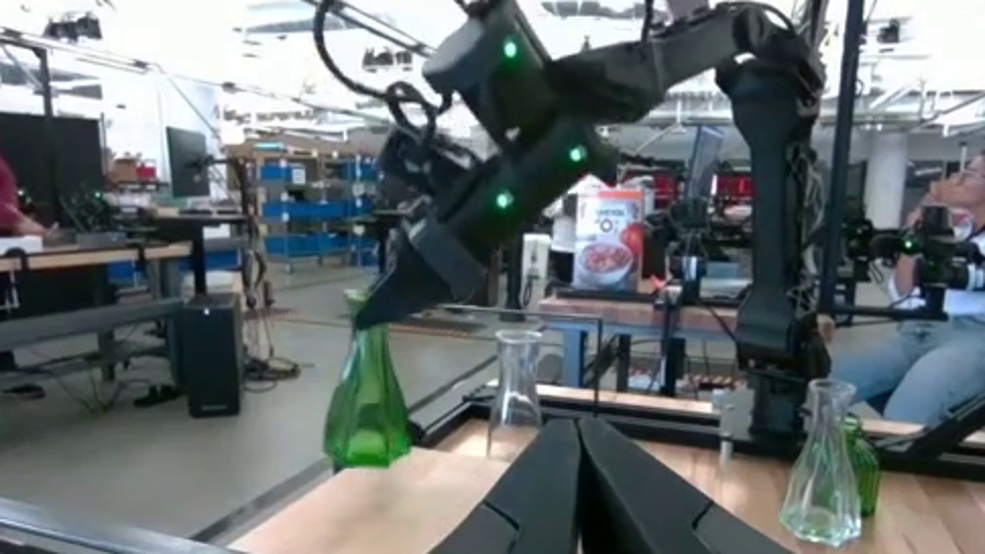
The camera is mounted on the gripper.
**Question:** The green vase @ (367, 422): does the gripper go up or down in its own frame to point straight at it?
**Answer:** down

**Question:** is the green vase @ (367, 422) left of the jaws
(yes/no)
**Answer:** yes

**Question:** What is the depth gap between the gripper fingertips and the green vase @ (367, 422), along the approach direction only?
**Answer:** about 14.0in

